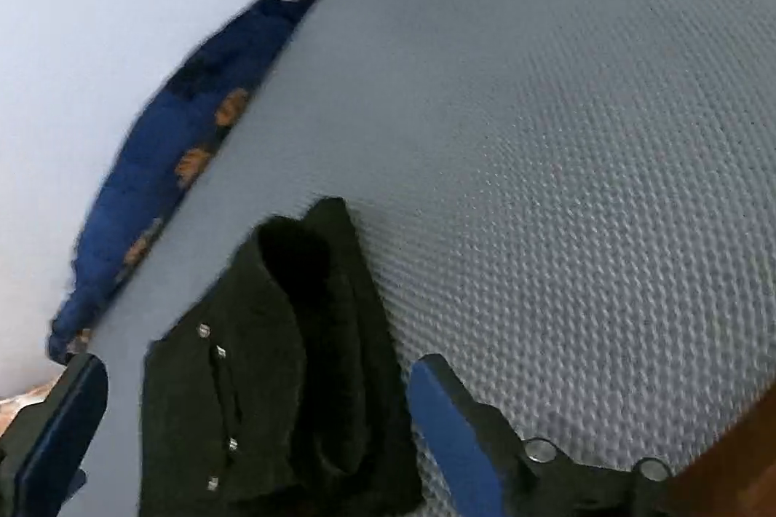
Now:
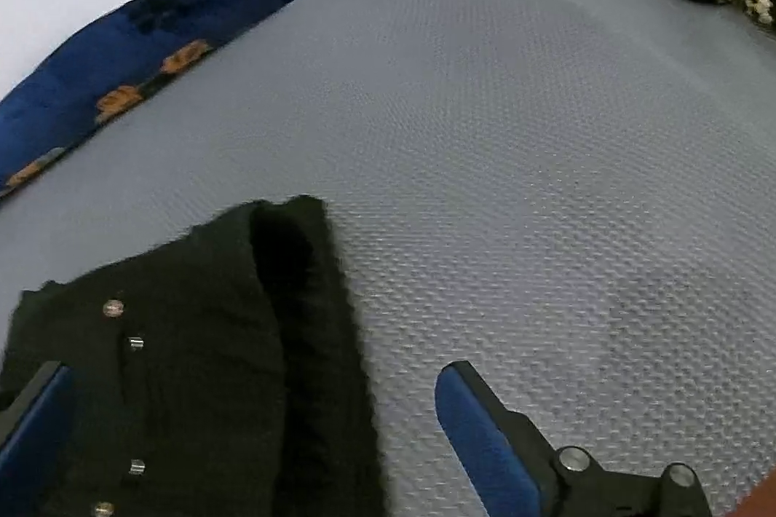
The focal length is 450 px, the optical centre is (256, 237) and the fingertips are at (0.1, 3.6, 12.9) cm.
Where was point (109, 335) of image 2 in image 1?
[204, 353]
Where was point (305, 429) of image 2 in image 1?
[335, 381]
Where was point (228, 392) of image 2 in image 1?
[273, 369]
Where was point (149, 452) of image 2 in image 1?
[237, 432]
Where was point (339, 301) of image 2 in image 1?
[355, 277]
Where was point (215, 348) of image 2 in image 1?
[262, 339]
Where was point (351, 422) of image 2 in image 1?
[365, 365]
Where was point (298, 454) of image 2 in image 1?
[329, 401]
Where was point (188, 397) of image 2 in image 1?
[253, 381]
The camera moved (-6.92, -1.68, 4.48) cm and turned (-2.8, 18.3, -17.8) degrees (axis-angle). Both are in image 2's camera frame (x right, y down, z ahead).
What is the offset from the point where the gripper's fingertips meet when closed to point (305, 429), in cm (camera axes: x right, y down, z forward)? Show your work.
Same point in image 1: (335, 381)
Lens distortion: small
Without the rotation = (335, 381) rotated by (2.8, -18.3, 17.8) degrees = (148, 353)
Shift in x = 148 - 305 = -157 px
Pixels from centre = 148 - 256 = -108 px
Depth = (focal length * move right - pixels from centre * move ahead) / shift = (450 * (-6.92) - (-108) * 4.48) / (-157) = (-3114 - (-483.84)) / (-157) = -2630.16 / (-157) = 16.8 cm
Right of the camera ~ 1.9 cm
Down from the camera ~ 7.7 cm
From the fingertips = (right, down, depth) - fingertips = (1.9, 7.7, 16.8) - (0.1, 3.6, 12.9) = (1.8, 4.1, 3.9) cm
Between the fingers? no
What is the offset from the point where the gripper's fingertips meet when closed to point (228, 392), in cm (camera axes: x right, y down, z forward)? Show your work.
Same point in image 1: (273, 369)
Lens distortion: small
Without the rotation = (273, 369) rotated by (2.8, -18.3, 17.8) degrees = (88, 328)
Shift in x = 88 - 228 = -140 px
Pixels from centre = 88 - 256 = -168 px
Depth = (focal length * move right - pixels from centre * move ahead) / shift = (450 * (-6.92) - (-168) * 4.48) / (-140) = (-3114 - (-752.64)) / (-140) = -2361.36 / (-140) = 16.9 cm
Right of the camera ~ -1.1 cm
Down from the camera ~ 6.1 cm
From the fingertips = (right, down, depth) - fingertips = (-1.1, 6.1, 16.9) - (0.1, 3.6, 12.9) = (-1.2, 2.5, 4.0) cm
Between the fingers? no
